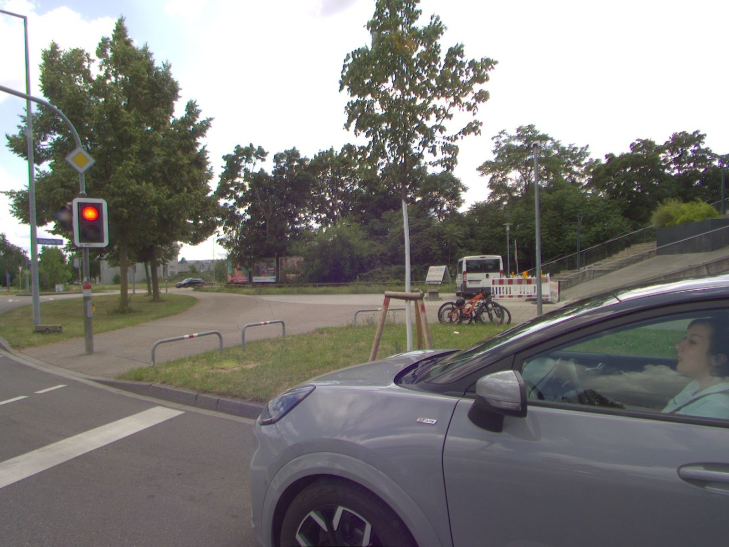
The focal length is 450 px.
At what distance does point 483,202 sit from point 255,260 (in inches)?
1045

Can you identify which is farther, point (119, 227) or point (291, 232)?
point (291, 232)

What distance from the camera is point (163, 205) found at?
1744 cm

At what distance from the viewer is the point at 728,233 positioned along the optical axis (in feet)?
58.8

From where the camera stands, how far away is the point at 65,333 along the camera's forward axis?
1178cm

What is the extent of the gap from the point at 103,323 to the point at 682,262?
21.6 meters

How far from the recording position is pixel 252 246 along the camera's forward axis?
165 feet

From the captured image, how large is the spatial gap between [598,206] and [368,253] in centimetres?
2052

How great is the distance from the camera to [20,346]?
33.0 ft

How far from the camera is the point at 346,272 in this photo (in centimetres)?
4291

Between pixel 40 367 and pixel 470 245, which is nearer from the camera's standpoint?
pixel 40 367

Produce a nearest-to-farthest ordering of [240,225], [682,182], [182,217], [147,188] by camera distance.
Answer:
[147,188] < [182,217] < [682,182] < [240,225]

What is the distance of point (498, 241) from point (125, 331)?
4184cm

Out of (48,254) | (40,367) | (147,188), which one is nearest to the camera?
(40,367)

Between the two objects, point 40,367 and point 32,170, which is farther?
point 32,170

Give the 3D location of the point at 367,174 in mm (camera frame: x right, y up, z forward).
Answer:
(39, 1289, 6133)

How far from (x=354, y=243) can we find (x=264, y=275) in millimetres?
13791

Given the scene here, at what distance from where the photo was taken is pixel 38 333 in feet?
38.5

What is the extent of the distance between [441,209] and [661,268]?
30.9 meters

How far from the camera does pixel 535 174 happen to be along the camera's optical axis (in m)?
11.3

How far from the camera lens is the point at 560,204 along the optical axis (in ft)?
141

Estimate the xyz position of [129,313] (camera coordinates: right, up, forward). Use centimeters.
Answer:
(-1029, -168, 1899)

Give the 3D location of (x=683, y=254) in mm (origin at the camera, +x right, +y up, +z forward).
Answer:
(13555, 768, 19869)
